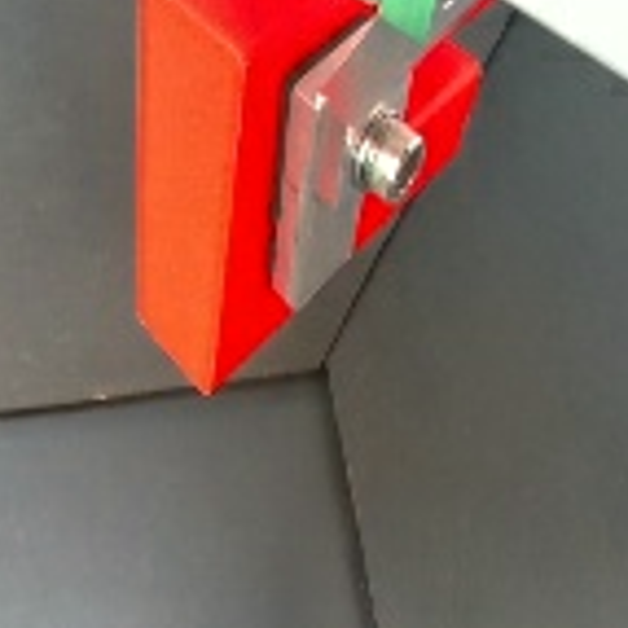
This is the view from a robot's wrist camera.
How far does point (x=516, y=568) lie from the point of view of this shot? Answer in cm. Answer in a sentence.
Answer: It's roughly 25.5 centimetres from the lens.
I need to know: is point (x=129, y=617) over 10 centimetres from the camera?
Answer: yes
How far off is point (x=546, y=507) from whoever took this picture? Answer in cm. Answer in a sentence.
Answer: Its depth is about 25.5 centimetres.
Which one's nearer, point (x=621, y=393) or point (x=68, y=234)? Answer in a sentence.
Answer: Point (x=621, y=393) is the nearer one.
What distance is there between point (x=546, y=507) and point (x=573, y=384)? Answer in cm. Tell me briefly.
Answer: About 3.5 centimetres.
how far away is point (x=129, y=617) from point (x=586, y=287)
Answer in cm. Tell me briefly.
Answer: Straight line: 20.1 centimetres.
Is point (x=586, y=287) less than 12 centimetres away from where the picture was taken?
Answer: no
